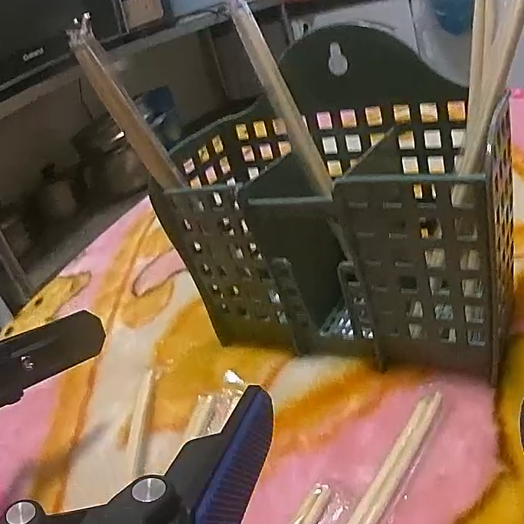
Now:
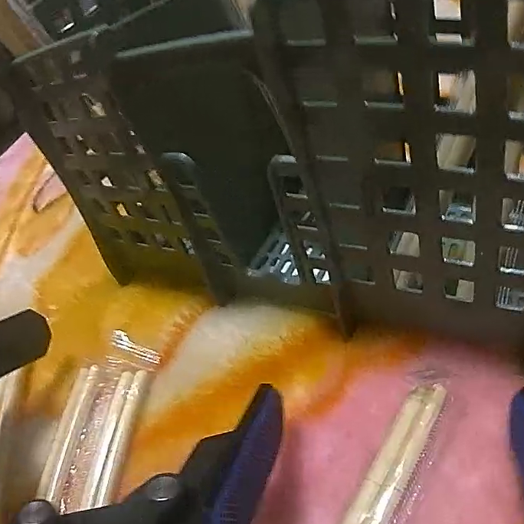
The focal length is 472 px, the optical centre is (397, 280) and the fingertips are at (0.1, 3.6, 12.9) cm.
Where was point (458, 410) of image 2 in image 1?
[450, 406]
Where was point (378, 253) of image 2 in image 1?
[400, 316]
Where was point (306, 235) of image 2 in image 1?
[359, 307]
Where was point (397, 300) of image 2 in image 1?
[412, 345]
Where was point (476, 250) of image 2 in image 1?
[452, 310]
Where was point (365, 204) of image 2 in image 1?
[391, 287]
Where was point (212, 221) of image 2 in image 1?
[300, 300]
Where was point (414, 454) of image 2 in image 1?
[422, 432]
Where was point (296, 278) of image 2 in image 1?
[351, 335]
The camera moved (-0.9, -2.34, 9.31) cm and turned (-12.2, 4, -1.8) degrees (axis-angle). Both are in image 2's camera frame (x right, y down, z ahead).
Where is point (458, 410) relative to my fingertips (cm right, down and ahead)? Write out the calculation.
Match in image 1: (450, 406)
Lens distortion: small
Without the rotation = (450, 406) rotated by (12.2, -4, 1.8) degrees = (413, 303)
Shift in y = 303 - 410 = -107 px
Pixels from centre = 303 - 280 = 23 px
Depth = (focal length * move down - pixels from centre * move ahead) / shift = (472 * (-2.34) - 23 * 9.31) / (-107) = (-1104.48 - 214.13) / (-107) = -1318.61 / (-107) = 12.3 cm
Right of the camera ~ 1.7 cm
Down from the camera ~ 3.5 cm
Offset = (right, down, depth) - fingertips = (1.7, 3.5, 12.3) - (0.1, 3.6, 12.9) = (1.6, -0.1, -0.6) cm
Between the fingers? yes
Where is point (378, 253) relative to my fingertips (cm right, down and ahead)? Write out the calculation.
Match in image 1: (400, 316)
Lens distortion: small
Without the rotation = (400, 316) rotated by (12.2, -4, 1.8) degrees = (367, 215)
Shift in y = 215 - 253 = -38 px
Pixels from centre = 215 - 280 = -65 px
Depth = (focal length * move down - pixels from centre * move ahead) / shift = (472 * (-2.34) - (-65) * 9.31) / (-38) = (-1104.48 - (-605.15)) / (-38) = -499.33 / (-38) = 13.1 cm
Right of the camera = (x - centre x) * depth / focal length = (378 - 397) * 13.1 / 472 = -0.5 cm
Down from the camera = (y - centre y) * depth / focal length = (253 - 280) * 13.1 / 472 = -0.7 cm
Offset = (right, down, depth) - fingertips = (-0.5, -0.7, 13.1) - (0.1, 3.6, 12.9) = (-0.6, -4.3, 0.2) cm
Between the fingers? no
